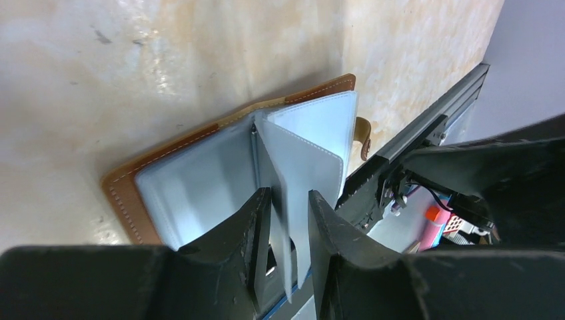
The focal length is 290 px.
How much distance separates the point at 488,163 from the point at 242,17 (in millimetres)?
150

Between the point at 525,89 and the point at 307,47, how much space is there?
58.6cm

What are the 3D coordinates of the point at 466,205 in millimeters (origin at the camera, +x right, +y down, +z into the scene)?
(224, 57, 357)

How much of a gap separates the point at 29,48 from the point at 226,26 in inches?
2.81

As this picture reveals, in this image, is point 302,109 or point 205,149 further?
point 302,109

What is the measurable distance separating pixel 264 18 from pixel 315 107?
0.057m

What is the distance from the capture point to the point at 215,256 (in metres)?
0.066

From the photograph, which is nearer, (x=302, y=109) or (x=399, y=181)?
(x=302, y=109)

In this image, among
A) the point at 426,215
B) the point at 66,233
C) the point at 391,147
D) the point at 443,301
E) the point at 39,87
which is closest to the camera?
the point at 443,301

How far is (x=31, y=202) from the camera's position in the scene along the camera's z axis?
0.103m

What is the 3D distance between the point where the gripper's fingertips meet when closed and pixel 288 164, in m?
0.019

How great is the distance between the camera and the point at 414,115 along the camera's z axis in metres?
0.371

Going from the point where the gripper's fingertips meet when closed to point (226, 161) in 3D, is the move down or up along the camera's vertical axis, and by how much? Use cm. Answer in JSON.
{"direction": "up", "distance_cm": 1.9}

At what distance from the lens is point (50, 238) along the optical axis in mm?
113

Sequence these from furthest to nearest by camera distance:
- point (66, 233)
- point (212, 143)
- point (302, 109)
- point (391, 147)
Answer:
point (391, 147), point (302, 109), point (212, 143), point (66, 233)

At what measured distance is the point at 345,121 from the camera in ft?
0.645

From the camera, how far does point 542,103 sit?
1.766 feet

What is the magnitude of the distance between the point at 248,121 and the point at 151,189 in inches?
2.34

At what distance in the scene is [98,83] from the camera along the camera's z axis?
0.336 feet

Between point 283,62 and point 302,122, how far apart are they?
0.036m

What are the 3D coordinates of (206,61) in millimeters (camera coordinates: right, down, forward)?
(-36, -44, 130)

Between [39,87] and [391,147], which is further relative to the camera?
[391,147]

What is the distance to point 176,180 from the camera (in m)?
0.139

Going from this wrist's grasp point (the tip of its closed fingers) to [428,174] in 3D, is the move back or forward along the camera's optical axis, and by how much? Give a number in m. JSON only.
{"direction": "forward", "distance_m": 0.020}

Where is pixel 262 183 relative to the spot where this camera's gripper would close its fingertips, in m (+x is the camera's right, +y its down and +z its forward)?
(-0.015, -0.006, 0.024)

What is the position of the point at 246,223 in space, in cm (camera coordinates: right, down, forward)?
(-1.3, 2.1, 9.6)

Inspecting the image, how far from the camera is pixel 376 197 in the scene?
38.3 cm
